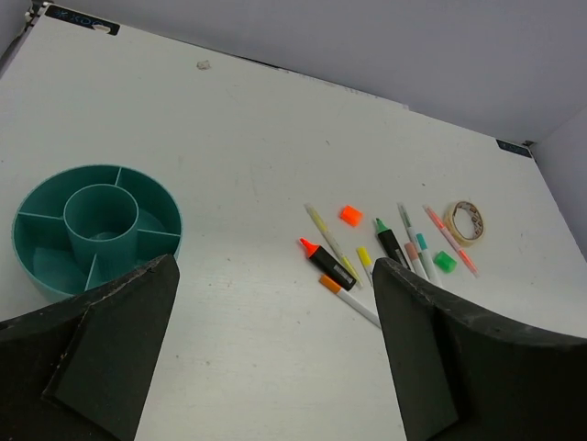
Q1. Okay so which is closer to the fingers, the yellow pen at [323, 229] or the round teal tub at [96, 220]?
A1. round teal tub

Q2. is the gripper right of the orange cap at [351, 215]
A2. No

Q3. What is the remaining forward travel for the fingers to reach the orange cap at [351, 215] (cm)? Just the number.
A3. 29.5

